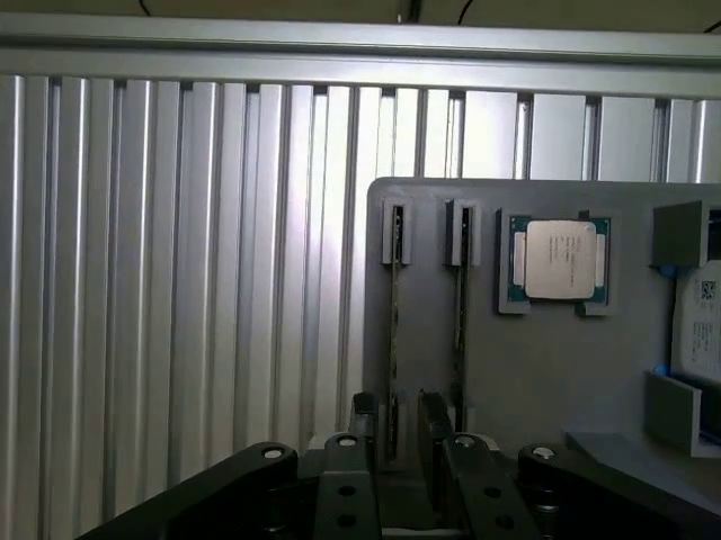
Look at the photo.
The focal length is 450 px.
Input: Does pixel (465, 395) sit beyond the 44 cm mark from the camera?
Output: No.
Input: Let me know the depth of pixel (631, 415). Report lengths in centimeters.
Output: 25.1
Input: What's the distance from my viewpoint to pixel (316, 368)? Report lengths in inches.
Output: 10.4
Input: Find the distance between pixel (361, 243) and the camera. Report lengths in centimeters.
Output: 26.1
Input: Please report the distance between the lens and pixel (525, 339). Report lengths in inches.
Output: 9.9
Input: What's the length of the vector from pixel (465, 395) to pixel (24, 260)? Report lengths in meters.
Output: 0.273
